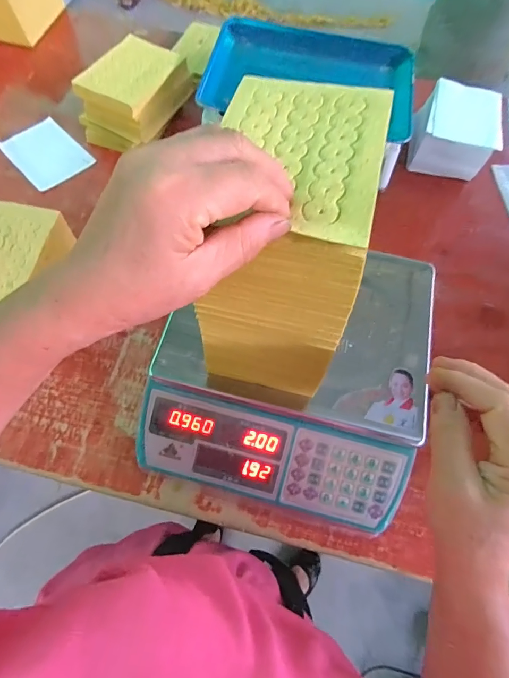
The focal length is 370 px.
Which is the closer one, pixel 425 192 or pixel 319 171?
pixel 319 171

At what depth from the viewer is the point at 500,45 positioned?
183.6 centimetres

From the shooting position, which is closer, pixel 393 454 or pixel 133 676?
pixel 133 676

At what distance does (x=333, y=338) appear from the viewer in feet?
0.938

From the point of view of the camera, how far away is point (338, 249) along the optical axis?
21.2 centimetres

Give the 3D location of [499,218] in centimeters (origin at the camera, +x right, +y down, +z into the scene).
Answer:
(41.2, -20.3, 62.6)

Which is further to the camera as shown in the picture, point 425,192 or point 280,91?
point 425,192

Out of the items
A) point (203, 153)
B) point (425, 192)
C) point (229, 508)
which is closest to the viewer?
point (203, 153)

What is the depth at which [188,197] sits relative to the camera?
0.164m

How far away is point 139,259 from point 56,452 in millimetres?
387

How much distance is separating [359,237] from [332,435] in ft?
0.821

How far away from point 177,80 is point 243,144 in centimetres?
57.1

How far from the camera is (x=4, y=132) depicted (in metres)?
0.664

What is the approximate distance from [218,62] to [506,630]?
2.539ft

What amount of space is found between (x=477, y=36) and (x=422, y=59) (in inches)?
12.11

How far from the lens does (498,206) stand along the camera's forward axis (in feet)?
2.093

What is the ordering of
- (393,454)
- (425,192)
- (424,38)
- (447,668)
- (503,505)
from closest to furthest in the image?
(503,505), (447,668), (393,454), (425,192), (424,38)

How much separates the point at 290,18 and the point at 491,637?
2.863m

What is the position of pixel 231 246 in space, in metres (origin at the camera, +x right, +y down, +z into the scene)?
(-0.012, -0.048, 0.192)

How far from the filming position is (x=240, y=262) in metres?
0.199

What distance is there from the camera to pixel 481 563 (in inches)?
9.03

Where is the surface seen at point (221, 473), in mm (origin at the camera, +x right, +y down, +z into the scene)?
(-36, 150, 419)

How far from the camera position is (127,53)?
624 mm
